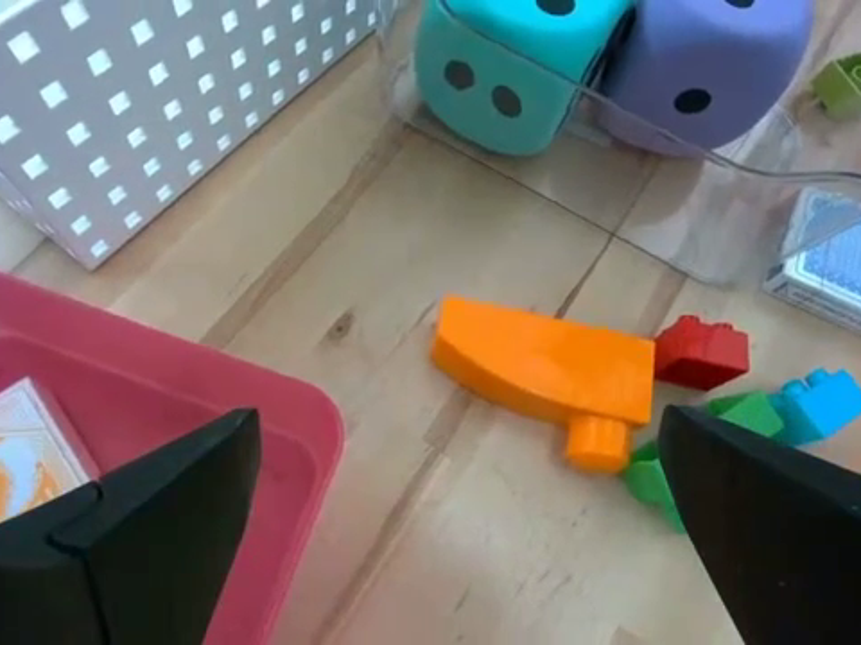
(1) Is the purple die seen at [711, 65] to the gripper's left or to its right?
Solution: right
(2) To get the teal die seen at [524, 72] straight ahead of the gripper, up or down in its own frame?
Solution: up
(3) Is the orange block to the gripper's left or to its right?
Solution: right
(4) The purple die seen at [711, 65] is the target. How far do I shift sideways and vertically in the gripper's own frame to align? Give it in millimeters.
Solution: right: 132, then up: 80
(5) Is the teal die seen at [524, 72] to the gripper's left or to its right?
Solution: right
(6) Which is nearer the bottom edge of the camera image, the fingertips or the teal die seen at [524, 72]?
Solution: the fingertips
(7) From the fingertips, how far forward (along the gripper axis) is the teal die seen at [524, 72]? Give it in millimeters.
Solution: 187
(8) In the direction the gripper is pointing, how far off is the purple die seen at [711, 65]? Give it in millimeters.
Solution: 206
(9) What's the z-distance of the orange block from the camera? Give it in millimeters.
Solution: 247
